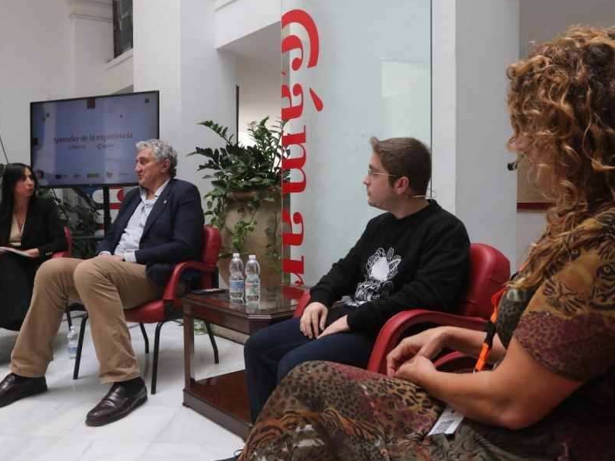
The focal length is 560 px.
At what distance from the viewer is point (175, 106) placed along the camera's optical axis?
4.81 metres

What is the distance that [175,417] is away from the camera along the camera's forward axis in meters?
2.54

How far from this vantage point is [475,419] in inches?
39.0

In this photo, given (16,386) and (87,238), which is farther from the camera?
(87,238)

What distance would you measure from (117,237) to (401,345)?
2.22 metres

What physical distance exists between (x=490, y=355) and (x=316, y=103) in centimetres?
219

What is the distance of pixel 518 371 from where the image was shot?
0.88 m

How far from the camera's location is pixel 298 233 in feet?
10.8

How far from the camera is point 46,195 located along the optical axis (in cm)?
527

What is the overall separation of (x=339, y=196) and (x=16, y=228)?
87.4 inches

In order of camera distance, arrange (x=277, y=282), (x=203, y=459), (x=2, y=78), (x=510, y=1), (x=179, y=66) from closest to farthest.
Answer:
(x=203, y=459) → (x=510, y=1) → (x=277, y=282) → (x=179, y=66) → (x=2, y=78)

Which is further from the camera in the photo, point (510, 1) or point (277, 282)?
point (277, 282)

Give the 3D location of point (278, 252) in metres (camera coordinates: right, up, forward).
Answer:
(-0.21, -0.16, 3.96)

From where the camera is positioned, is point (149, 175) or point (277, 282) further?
point (277, 282)

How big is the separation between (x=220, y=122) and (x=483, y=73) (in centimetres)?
297

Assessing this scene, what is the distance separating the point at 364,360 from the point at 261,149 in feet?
8.56

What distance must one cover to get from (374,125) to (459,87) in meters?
0.50

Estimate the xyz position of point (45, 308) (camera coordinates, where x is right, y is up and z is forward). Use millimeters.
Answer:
(-1308, -388, 2770)

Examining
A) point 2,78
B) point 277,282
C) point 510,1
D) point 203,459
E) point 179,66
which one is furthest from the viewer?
point 2,78

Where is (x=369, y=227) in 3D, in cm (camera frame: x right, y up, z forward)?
(24, 1, 215)

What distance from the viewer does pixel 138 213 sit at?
3203mm

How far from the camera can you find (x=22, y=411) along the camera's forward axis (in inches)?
103

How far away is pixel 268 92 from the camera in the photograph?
24.2ft
